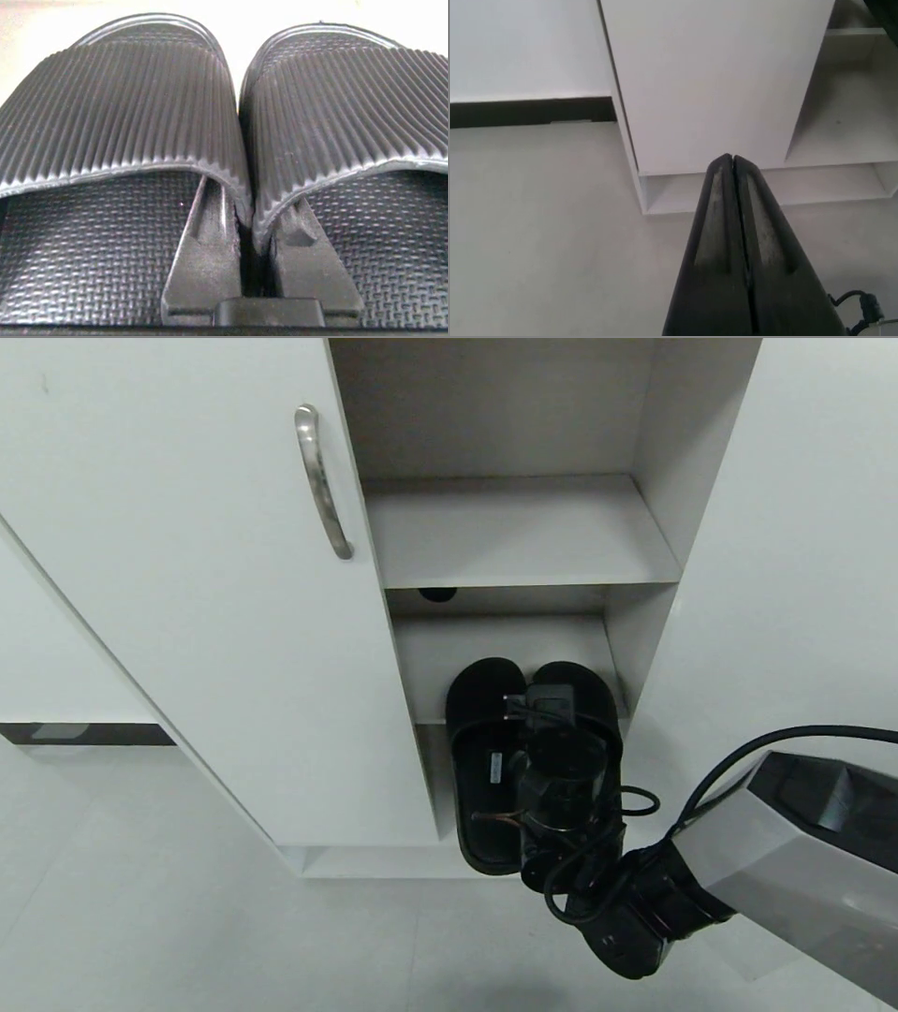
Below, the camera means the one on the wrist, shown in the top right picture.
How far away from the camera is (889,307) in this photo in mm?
448

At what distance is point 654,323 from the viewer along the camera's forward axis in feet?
1.490

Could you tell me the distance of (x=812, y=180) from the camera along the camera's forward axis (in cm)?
53.7

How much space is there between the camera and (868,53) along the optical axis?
56.2cm
